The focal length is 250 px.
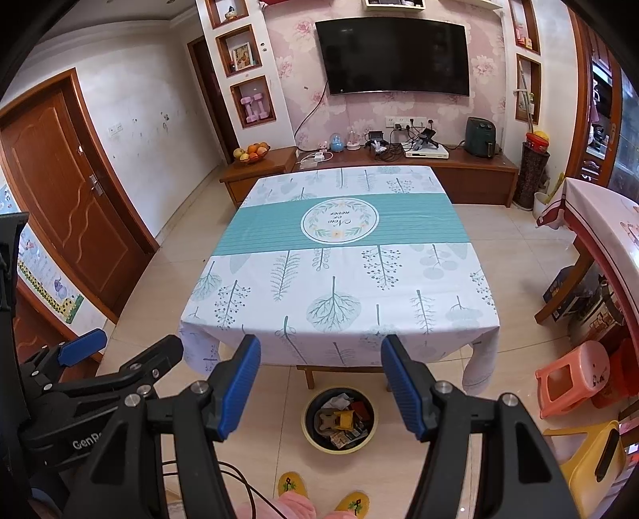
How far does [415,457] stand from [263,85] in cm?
233.5

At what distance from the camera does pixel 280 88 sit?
1369mm

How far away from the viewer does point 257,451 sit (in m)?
0.803

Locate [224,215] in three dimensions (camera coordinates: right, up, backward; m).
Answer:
(-0.891, 0.552, -2.095)

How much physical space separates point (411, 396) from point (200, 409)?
0.083 meters

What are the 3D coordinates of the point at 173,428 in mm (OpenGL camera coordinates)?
(-51, -53, -61)

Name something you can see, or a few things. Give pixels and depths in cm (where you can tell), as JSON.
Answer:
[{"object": "round wreath emblem", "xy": [340, 220], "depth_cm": 61.7}, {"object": "tablecloth", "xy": [340, 288], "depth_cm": 47.4}, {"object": "wall chart", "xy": [52, 288]}]

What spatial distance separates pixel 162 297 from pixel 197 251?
48.6 centimetres

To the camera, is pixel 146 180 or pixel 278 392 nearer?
pixel 278 392

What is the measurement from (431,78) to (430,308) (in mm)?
1794

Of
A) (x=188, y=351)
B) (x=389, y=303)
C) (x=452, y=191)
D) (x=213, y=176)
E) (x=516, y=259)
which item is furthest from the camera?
(x=213, y=176)

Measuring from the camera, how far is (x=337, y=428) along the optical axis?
27.27 inches

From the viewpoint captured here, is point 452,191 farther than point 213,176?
No

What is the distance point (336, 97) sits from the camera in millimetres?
1477

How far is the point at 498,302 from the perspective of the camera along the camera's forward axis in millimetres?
1043

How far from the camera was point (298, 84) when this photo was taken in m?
1.412

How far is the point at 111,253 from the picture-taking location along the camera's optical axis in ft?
5.174

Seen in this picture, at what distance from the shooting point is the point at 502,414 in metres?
0.062
